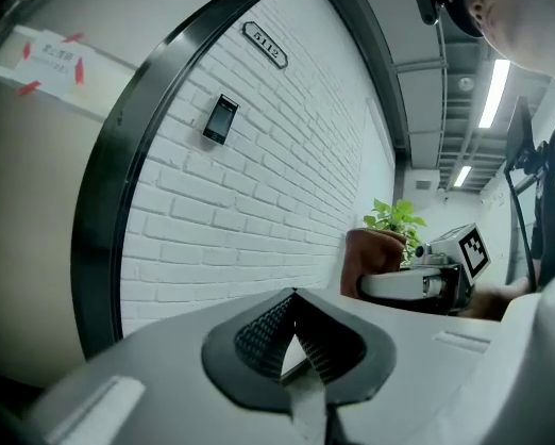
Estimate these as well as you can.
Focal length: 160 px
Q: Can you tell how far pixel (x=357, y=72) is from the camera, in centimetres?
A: 117.0 centimetres.
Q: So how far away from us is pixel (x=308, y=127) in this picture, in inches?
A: 29.5 inches.
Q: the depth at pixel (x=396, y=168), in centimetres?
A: 315.9 centimetres.
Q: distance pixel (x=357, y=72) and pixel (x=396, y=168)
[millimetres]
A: 2873 millimetres.
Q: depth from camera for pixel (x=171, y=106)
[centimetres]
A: 34.4 centimetres.
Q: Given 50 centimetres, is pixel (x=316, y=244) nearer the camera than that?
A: Nope.
